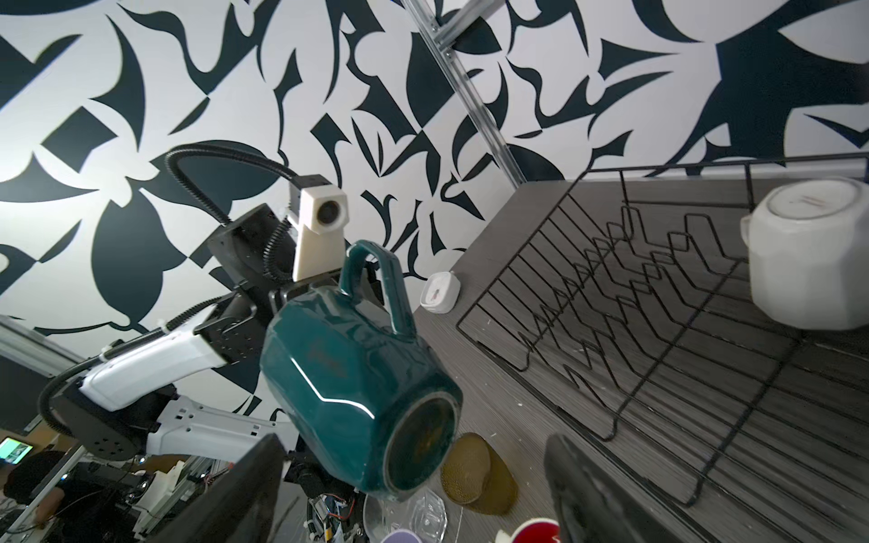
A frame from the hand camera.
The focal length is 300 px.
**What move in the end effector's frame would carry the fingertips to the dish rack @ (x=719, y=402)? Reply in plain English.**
You'd move 315 mm right, 161 mm down and 157 mm forward.

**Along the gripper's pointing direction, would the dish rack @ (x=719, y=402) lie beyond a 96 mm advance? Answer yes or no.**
Yes.

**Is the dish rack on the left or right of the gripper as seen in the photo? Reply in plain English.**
That's right.

